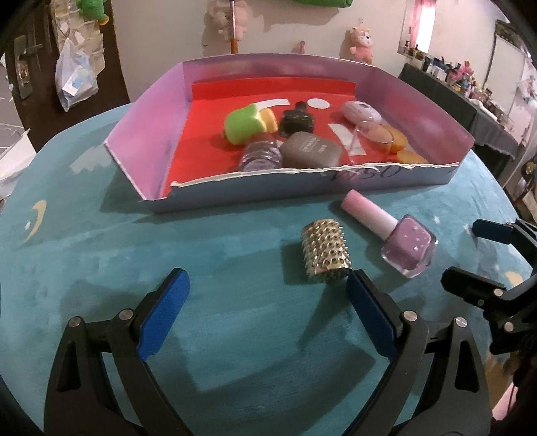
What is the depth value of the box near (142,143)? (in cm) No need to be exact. That's 13 cm.
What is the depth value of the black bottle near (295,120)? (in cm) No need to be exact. That's 19 cm.
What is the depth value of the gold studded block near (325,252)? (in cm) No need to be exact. That's 11 cm.
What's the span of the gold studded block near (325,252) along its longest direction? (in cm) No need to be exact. Estimated 4 cm.
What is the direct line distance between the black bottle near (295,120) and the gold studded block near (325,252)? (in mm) My estimate is 137 mm.
